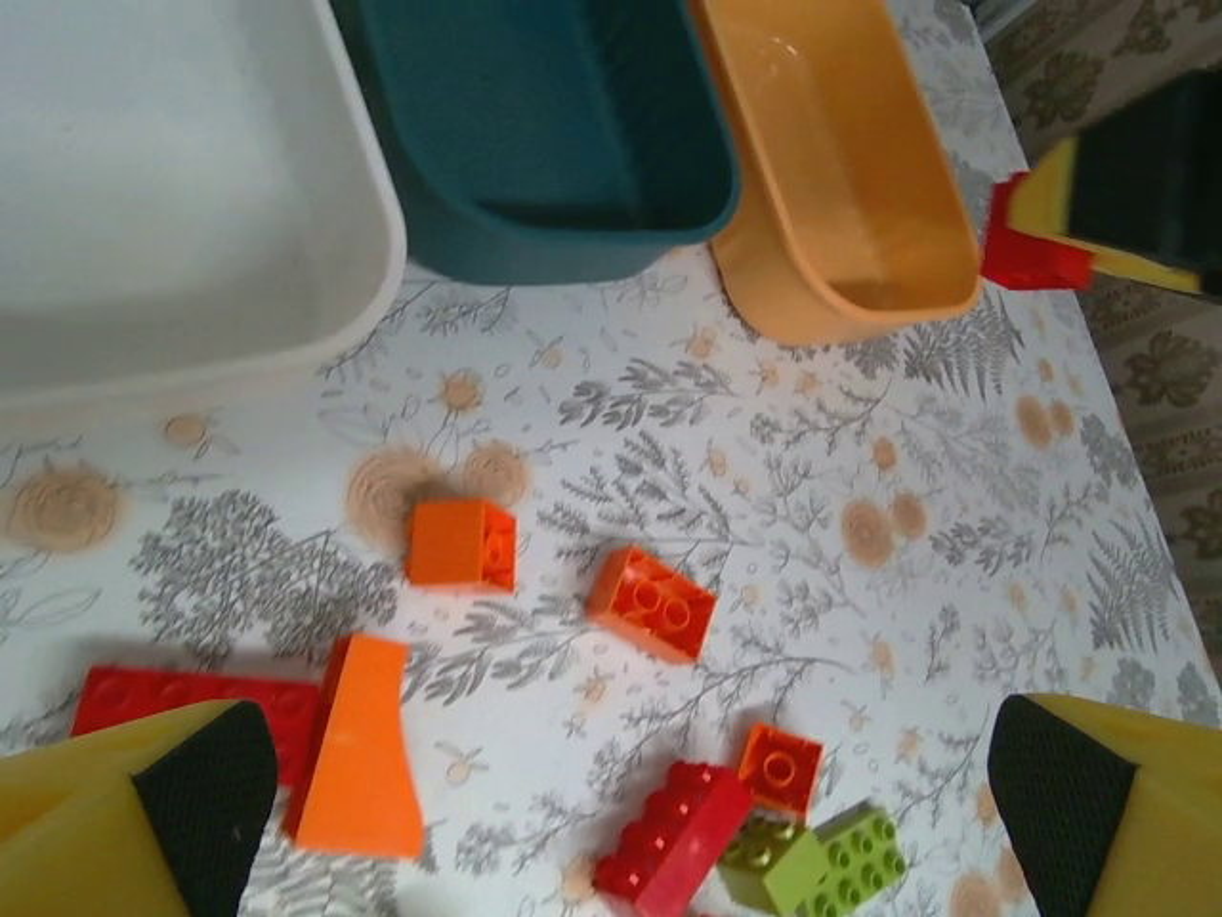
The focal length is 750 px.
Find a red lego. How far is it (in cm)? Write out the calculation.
Location: (669, 841)
Opposite edges: (640, 813), (715, 863)
Size in pixels = √((715 - 640)² + (863 - 813)²) = 90 px
True size ≈ 3.4 cm
Distance = focal length · true size / size in pixels = 750 · 3.4 / 90 = 28.3 cm
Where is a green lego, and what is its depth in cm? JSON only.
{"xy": [841, 860], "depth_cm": 33.5}
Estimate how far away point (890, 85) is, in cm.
46.0
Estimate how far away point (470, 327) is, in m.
0.326
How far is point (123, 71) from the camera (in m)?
0.275
